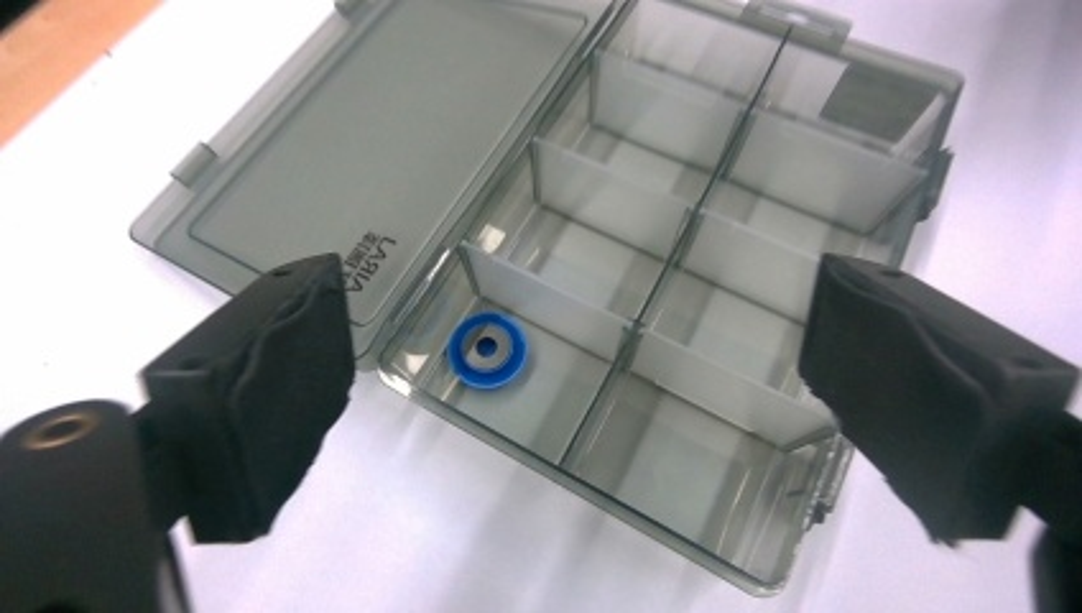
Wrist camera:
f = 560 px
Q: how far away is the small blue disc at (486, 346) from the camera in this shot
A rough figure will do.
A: I'd estimate 21 centimetres.
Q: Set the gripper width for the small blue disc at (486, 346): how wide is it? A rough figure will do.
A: About 3 centimetres.
